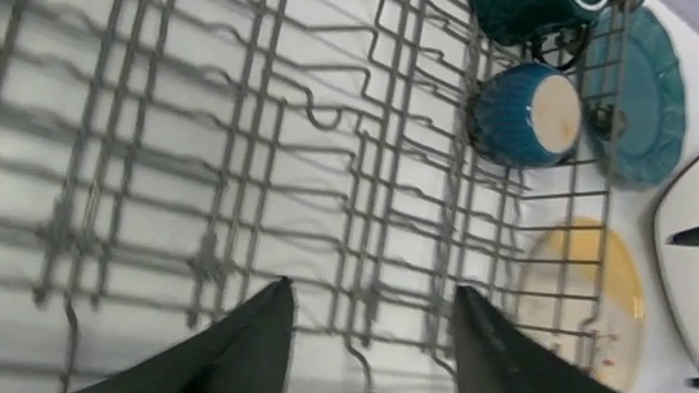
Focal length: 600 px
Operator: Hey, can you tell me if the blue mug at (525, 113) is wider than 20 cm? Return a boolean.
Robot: False
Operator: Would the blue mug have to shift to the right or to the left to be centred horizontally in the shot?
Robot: Left.
